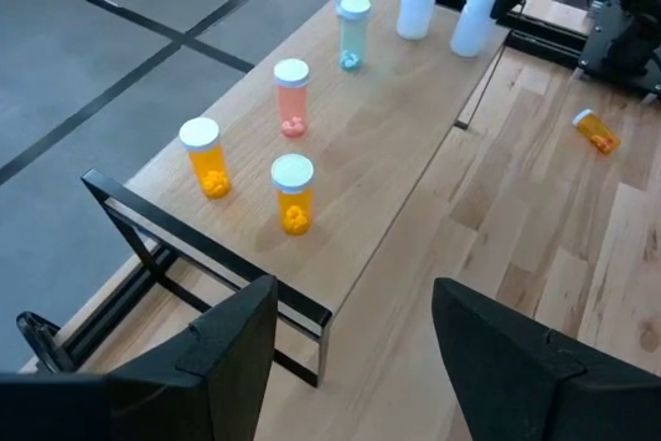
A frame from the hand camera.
Operator: With equal real widths, which would appear wider in the image: the white cap at pixel (292,167) or the white bottle at pixel (413,26)?
Robot: the white cap
Operator: After rotating the frame by 180°, which direction from the orange bottle at pixel (589,124), right or left, would you look to find the white bottle at pixel (413,26)?
Robot: right
Operator: Suppose a sound pulse were emitted from the camera. Which would it hit later, the orange bottle at pixel (589,124) or the white cap at pixel (292,167)?
Robot: the orange bottle
Operator: If the image were cropped to keep only x >= width / 2, would the orange bottle at pixel (589,124) be cut out?
Robot: no
Operator: After rotating the image 360 degrees, does the pink bottle at pixel (292,70) appear to the left of the white bottle at pixel (413,26)?
Robot: yes
